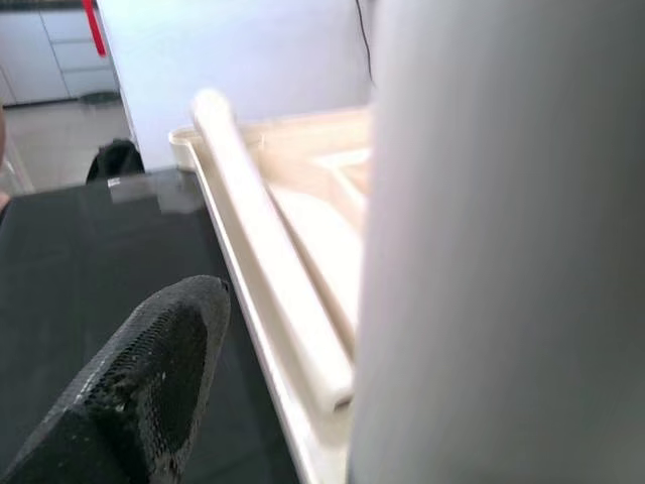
> Between the surface at [418, 223] and the surface at [253, 459], what's closest to the camera?
surface at [418, 223]
> Distance of the surface at [425, 200] from camera < 40 millimeters? True or false?
False.
> Please report the distance between the lens and the surface at [180, 316]. (in millimetres) Digits only.
76
> Give me the direct distance from the surface at [5, 312] to the surface at [253, 459]. (in millimetres) Digits only.
235
> Less than 100 millimeters between the lens and the surface at [511, 372]? True or false?
True.
